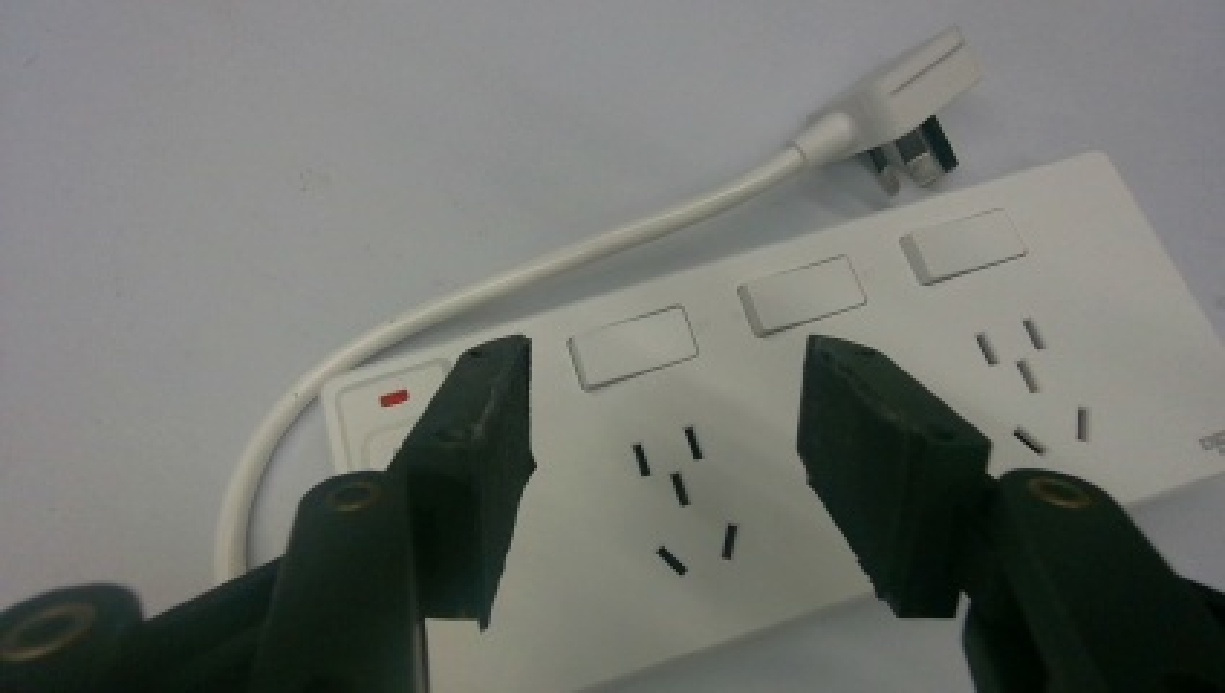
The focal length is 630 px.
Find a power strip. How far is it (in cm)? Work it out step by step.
Position in the image: (1006, 281)
Opposite edges: (731, 259), (842, 599)
Apparent size = sqrt((842 - 731)**2 + (599 - 259)**2) = 358 px
Actual size ~ 8.3 cm
Depth = focal length * actual size / apparent size = 630 * 8.3 / 358 = 14.6 cm
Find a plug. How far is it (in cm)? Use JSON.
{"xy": [879, 122], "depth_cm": 16.3}
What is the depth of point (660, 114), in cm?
20.0
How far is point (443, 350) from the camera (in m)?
0.154
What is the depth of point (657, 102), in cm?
20.1
